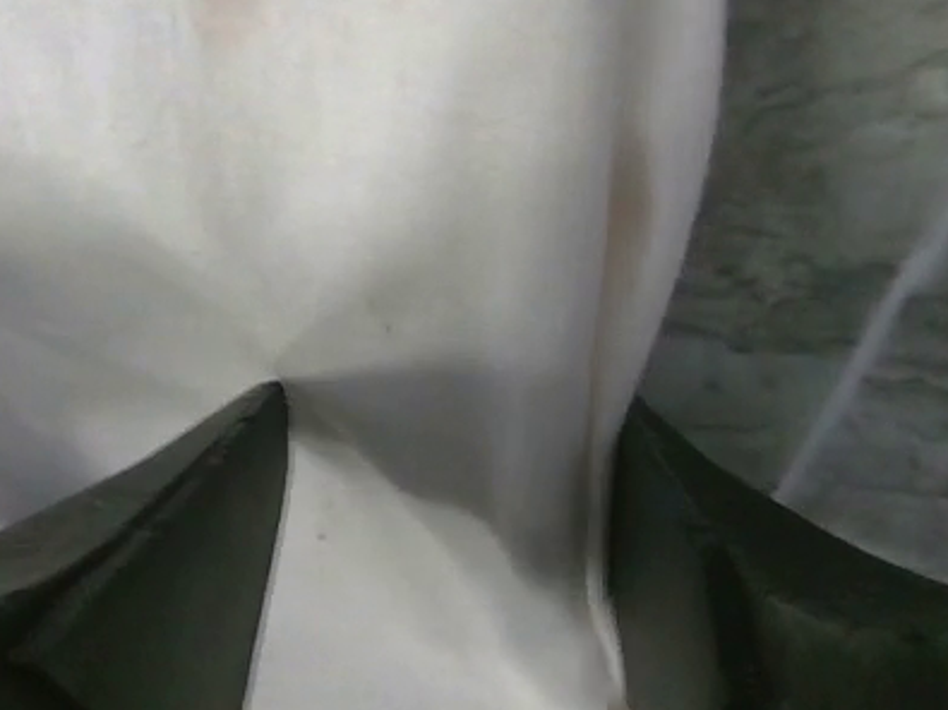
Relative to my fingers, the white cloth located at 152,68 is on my left.
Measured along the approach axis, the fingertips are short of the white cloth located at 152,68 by 3.7 centimetres.
